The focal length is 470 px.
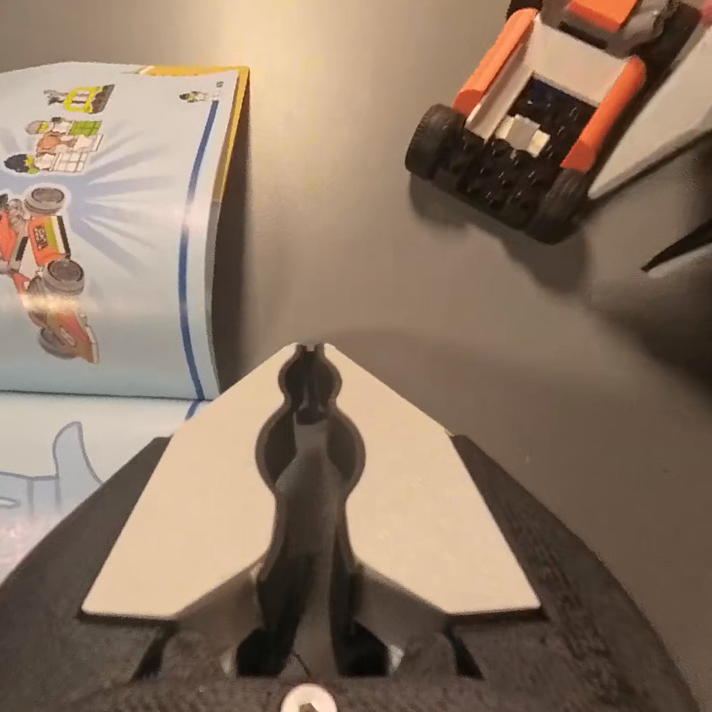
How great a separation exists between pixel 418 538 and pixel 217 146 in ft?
0.44

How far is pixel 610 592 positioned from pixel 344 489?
8.7cm

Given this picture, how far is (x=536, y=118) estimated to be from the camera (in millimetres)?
168

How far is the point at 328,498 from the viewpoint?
0.14 metres

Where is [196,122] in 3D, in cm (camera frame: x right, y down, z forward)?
(-5.4, -7.6, 15.7)

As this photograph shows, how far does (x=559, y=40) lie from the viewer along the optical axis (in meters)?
0.16

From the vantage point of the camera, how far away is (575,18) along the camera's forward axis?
0.516ft

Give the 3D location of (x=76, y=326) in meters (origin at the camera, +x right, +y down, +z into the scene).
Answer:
(-0.083, -0.008, 0.131)

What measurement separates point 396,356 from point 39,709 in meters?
0.12

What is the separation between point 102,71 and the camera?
0.572ft

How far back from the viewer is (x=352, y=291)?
0.16m

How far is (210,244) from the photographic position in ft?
0.44

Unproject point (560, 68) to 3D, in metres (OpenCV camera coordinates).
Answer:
(0.063, -0.091, 0.167)

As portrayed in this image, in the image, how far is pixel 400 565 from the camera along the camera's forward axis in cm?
6.9

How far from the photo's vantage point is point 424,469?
8.8cm
